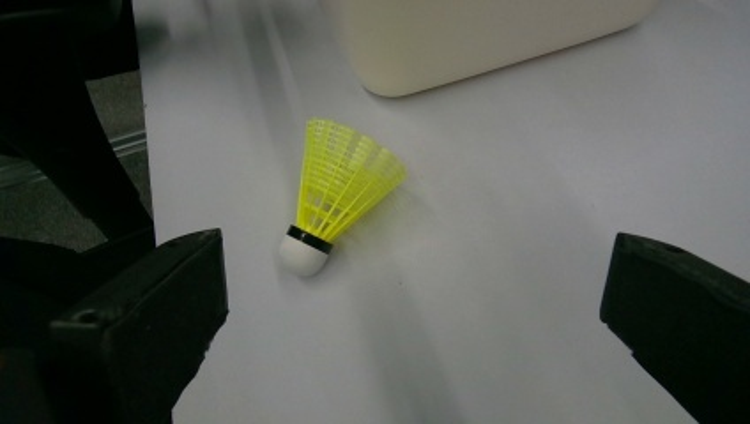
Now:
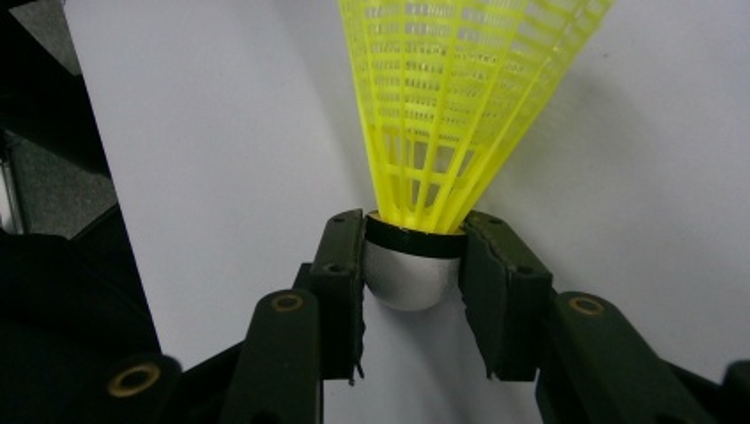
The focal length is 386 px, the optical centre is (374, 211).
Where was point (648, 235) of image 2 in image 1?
[426, 257]
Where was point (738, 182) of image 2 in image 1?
[466, 237]
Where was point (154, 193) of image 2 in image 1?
[176, 212]
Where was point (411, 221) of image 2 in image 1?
[308, 229]
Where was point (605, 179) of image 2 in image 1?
[412, 230]
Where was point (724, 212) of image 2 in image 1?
[459, 249]
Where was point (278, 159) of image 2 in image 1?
[254, 203]
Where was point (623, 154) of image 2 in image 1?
[422, 220]
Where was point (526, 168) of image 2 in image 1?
[378, 222]
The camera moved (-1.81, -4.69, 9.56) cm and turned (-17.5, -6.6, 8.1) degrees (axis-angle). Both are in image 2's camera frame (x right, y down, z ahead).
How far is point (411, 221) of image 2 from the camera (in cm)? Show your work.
In image 1: (308, 229)
Lens distortion: small
Without the rotation = (308, 229) rotated by (17.5, 6.6, -8.1) degrees = (347, 116)
Parallax in y = 116 − 221 = -105 px
Pixels from centre = 116 − 211 = -95 px
Depth = (focal length × move down − pixels from centre × move ahead) ÷ parallax = (386 × (-4.69) − (-95) × 9.56) ÷ (-105) = (-1810.34 − (-908.2)) ÷ (-105) = -902.14 ÷ (-105) = 8.6 cm
